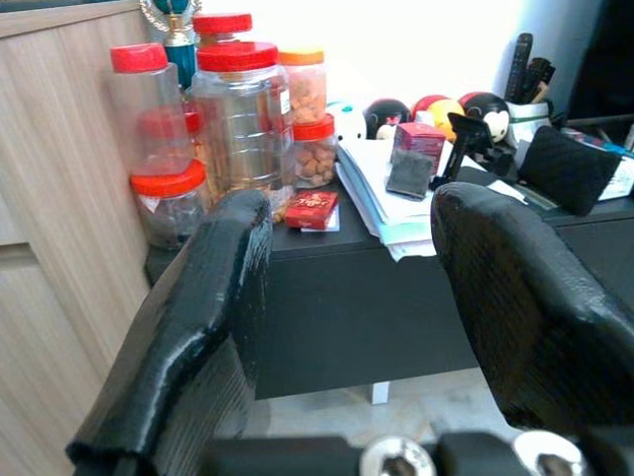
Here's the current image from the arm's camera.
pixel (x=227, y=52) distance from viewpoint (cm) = 55.1
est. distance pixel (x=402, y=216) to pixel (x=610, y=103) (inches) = 24.1
